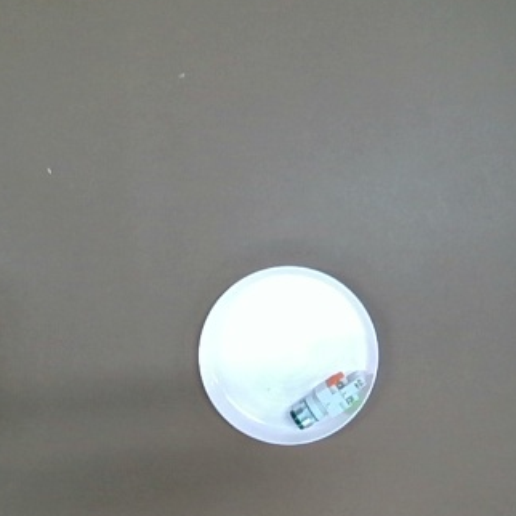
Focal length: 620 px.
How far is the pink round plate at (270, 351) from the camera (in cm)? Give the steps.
True size ≈ 18.7 cm
Edges: (197, 355), (378, 355)
Size in pixels = 378 - 197 = 181 px
Distance = focal length * true size / size in pixels = 620 * 18.7 / 181 = 64.1 cm
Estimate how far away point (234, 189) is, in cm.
63.7
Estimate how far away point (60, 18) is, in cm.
62.1
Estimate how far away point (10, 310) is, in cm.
64.9
